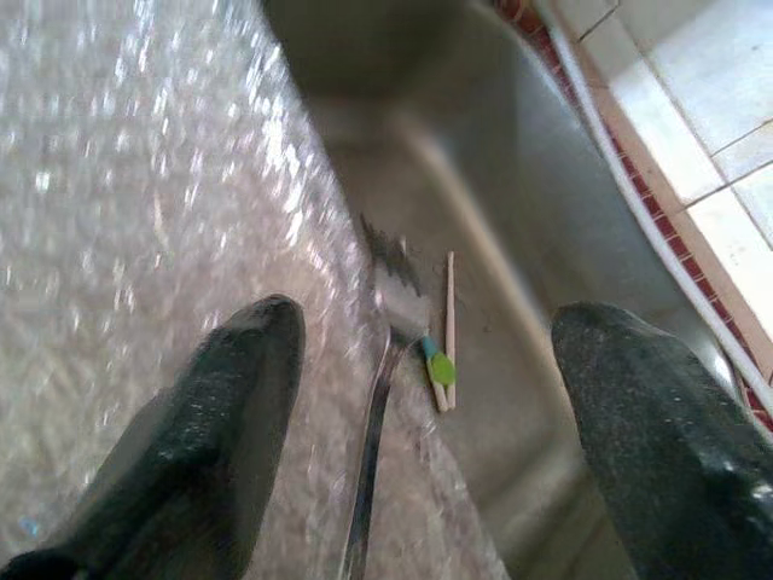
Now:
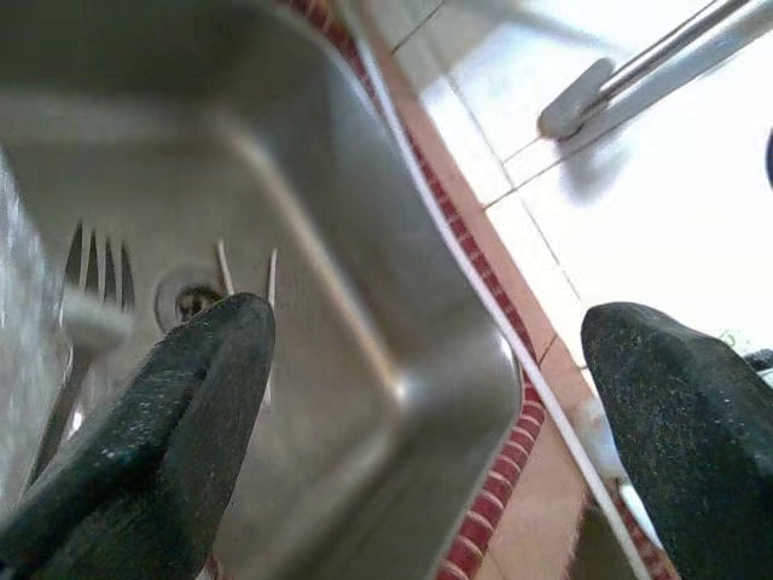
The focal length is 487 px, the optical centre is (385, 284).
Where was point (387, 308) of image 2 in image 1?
hidden
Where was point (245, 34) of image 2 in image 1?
[438, 30]
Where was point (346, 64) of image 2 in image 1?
[536, 55]
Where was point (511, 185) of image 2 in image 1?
[724, 179]
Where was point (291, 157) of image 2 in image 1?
[469, 155]
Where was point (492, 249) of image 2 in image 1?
[699, 251]
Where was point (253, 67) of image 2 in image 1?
[439, 63]
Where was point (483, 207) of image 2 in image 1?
[686, 204]
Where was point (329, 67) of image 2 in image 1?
[518, 58]
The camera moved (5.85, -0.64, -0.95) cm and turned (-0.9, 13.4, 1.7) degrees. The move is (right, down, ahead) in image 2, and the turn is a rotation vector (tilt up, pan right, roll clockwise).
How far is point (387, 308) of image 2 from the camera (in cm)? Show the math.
Same point in image 1: hidden, so can't triangulate
Depth ≈ 46.4 cm
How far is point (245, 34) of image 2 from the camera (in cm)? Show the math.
Same point in image 1: (438, 30)
Lens distortion: small
Without the rotation = (438, 30) rotated by (0.9, -13.4, -1.7) degrees = (316, 19)
Parallax in x = 316 - 245 = 71 px
Pixels from centre = 316 - 385 = -69 px
Depth = (focal length × move right - pixels from centre × move ahead) / parallax = (487 × 5.85 - (-69) × (-0.95)) / 71 = (2848.95 - 65.55) / 71 = 2783.4 / 71 = 39.2 cm
